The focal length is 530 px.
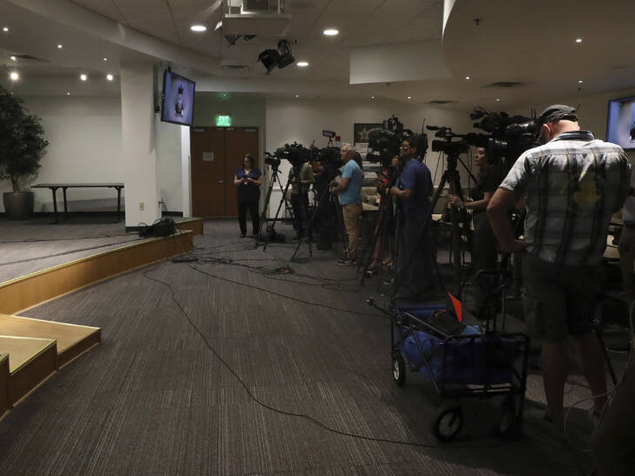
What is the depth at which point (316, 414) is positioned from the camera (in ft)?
8.51

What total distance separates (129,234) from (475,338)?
6.63 metres

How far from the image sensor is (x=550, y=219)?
238 centimetres

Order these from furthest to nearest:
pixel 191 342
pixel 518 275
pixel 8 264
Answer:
1. pixel 8 264
2. pixel 518 275
3. pixel 191 342

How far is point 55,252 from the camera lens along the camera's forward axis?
6.10 metres

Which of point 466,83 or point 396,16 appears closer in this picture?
point 396,16

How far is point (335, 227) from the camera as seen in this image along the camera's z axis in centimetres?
785

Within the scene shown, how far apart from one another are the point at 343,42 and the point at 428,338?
6.23 metres

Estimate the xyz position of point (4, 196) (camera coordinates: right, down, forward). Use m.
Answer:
(-6.31, -0.84, 10.08)

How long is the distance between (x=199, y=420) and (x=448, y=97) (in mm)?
9086

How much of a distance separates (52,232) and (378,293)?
5.86m

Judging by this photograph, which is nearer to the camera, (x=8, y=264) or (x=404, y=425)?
(x=404, y=425)

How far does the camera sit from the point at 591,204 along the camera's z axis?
7.73 feet

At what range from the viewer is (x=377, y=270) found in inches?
238

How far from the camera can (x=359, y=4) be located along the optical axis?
5928 millimetres

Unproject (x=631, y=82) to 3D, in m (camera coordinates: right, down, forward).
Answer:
(4.64, -2.31, 8.27)

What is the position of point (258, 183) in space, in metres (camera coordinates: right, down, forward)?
(-0.97, -0.88, 8.41)

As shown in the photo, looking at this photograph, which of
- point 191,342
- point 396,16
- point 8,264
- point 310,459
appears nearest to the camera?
point 310,459

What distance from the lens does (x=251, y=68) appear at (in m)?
9.58

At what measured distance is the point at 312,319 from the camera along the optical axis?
423 cm

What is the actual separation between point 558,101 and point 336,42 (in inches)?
201

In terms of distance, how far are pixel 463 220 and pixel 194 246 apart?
4306 millimetres

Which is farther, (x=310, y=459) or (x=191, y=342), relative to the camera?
(x=191, y=342)
